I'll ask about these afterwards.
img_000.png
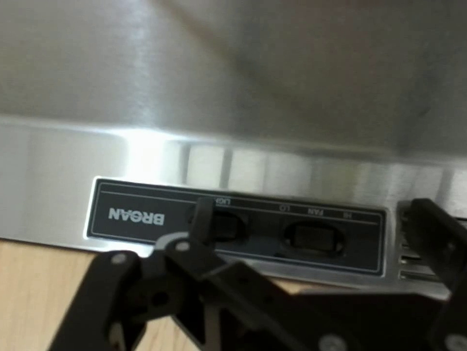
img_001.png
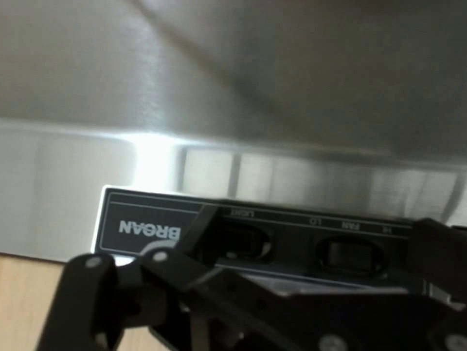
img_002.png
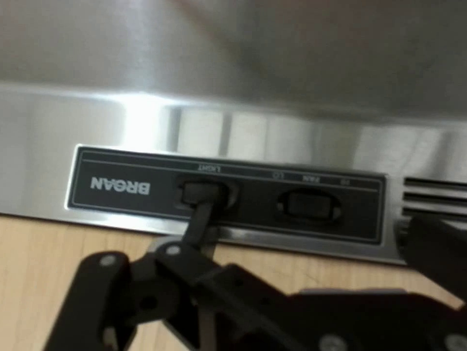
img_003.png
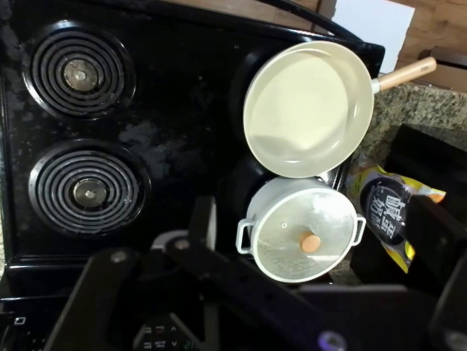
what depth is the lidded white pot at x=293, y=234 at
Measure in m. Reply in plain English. Roughly 0.804 m from the viewpoint.
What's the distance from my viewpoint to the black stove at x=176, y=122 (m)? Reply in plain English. Approximately 0.745 m.
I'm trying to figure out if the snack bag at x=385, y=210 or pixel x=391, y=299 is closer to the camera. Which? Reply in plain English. Pixel x=391, y=299 is closer.
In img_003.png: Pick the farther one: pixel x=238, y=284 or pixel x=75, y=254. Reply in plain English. Pixel x=75, y=254 is more distant.
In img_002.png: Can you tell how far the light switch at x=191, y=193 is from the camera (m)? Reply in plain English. I'd estimate 0.161 m.
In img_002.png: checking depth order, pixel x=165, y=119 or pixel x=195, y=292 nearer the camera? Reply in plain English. Looks like pixel x=195, y=292.
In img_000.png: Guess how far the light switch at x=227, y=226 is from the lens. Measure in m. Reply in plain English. 0.170 m, roughly.
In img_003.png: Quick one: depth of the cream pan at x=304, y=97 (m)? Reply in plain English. Its depth is about 0.768 m.
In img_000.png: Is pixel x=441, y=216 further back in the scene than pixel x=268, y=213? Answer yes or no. no
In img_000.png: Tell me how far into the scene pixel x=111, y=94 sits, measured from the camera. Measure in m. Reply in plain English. About 0.164 m from the camera.
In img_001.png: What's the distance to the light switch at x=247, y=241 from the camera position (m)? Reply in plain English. Depth: 0.153 m.
